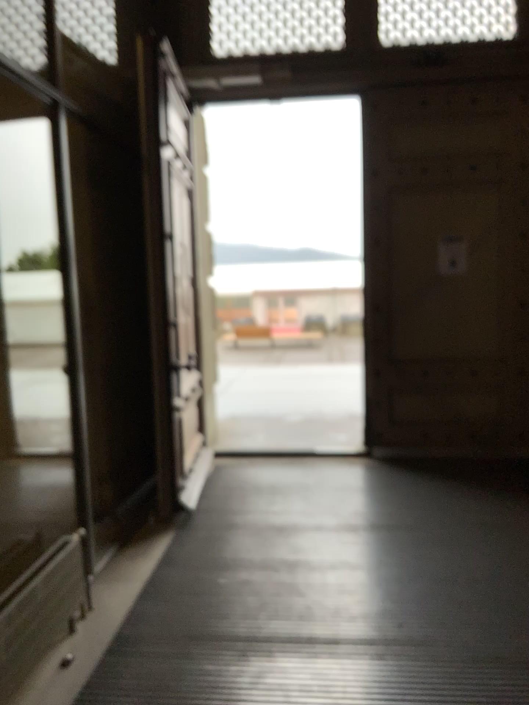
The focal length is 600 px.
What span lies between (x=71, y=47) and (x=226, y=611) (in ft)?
11.2

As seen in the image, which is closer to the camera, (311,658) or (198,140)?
(311,658)

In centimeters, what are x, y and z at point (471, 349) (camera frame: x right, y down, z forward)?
(163, -1, 475)

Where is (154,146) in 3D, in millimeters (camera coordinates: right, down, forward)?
(-633, -1163, 3408)

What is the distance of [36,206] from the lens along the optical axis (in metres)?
3.63

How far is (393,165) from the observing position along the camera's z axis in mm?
4730

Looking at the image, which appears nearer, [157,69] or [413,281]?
[157,69]

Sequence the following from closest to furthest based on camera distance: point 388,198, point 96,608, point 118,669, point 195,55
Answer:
point 118,669, point 96,608, point 195,55, point 388,198

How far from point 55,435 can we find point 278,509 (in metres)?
1.46

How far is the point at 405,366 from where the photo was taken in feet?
15.8

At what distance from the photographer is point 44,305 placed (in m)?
3.55

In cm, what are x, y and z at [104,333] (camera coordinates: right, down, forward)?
(-105, -11, 393)

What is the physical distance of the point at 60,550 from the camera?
2.41m

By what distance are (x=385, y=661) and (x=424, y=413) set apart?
2728mm

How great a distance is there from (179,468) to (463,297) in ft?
8.38

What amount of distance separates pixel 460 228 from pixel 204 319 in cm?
215

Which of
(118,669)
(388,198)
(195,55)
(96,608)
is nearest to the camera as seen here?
(118,669)

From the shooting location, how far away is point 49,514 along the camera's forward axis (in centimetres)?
365

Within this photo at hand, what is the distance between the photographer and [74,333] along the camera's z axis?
2.91 meters

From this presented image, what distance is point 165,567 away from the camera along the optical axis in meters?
3.08

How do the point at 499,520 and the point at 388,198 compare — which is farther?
the point at 388,198

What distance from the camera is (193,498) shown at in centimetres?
405

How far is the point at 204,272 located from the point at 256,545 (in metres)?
2.31
